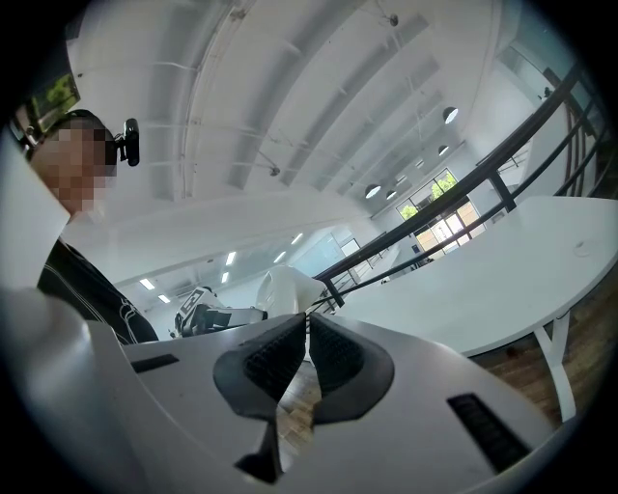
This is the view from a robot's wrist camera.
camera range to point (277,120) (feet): 9.1
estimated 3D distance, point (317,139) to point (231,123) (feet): 9.0
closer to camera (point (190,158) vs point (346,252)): point (190,158)
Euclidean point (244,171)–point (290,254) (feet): 20.2
